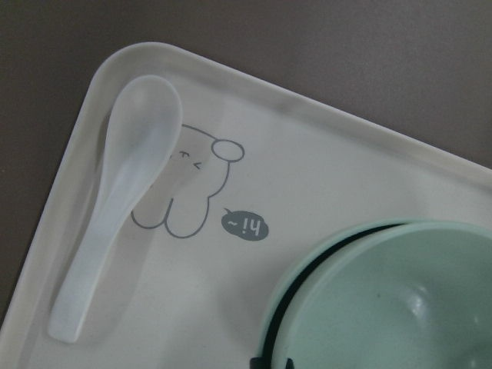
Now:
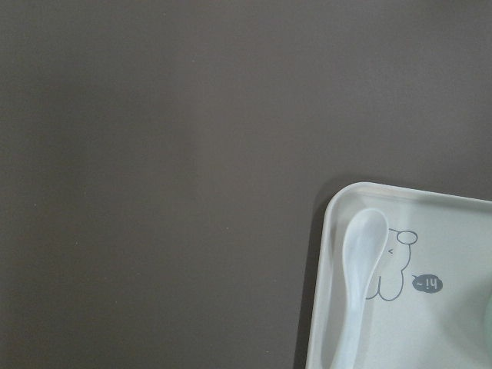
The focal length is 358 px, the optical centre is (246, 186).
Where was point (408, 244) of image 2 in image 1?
[228, 162]
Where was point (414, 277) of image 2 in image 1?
[227, 211]
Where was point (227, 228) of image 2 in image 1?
out of view
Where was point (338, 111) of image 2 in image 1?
out of view
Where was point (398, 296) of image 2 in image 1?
[195, 234]
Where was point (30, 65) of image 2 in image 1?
out of view
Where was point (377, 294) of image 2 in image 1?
[162, 225]
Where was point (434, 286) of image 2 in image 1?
[255, 231]
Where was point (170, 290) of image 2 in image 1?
out of view
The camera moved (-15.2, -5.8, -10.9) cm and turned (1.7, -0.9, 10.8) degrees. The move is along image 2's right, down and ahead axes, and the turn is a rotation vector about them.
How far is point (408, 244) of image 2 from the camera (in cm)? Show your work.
In image 1: (228, 162)
Lens distortion: small
Corrected for the turn = (228, 162) rotated by (-1.7, 0.9, -10.8) degrees = (230, 176)
Shift in x = 230 - 408 = -178 px
Pixels from centre = 230 - 246 = -16 px
Depth = (focal length * move right - pixels from centre * move ahead) / shift = (358 * (-15.2) - (-16) * (-10.9)) / (-178) = (-5441.6 - 174.4) / (-178) = -5616 / (-178) = 31.6 cm
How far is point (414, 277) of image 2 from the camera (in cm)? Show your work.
In image 1: (227, 211)
Lens distortion: small
Corrected for the turn = (227, 211) rotated by (-1.7, 0.9, -10.8) degrees = (239, 224)
Shift in x = 239 - 414 = -175 px
Pixels from centre = 239 - 246 = -7 px
Depth = (focal length * move right - pixels from centre * move ahead) / shift = (358 * (-15.2) - (-7) * (-10.9)) / (-175) = (-5441.6 - 76.3) / (-175) = -5517.9 / (-175) = 31.5 cm
